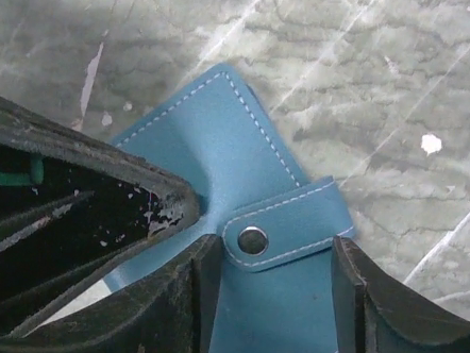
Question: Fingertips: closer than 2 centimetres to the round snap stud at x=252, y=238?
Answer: yes

